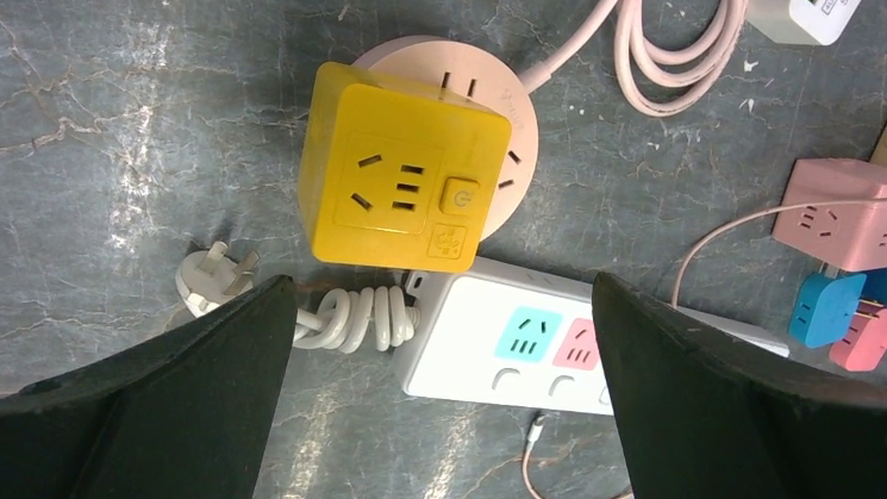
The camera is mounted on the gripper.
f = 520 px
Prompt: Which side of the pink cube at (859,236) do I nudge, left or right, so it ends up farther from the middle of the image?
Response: left

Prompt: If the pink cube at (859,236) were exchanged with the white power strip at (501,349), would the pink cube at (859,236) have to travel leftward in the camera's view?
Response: yes

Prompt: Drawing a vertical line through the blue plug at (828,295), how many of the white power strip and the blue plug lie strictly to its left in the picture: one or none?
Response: one

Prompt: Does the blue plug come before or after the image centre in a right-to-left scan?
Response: before

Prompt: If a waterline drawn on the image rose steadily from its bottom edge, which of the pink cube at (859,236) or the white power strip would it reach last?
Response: the pink cube

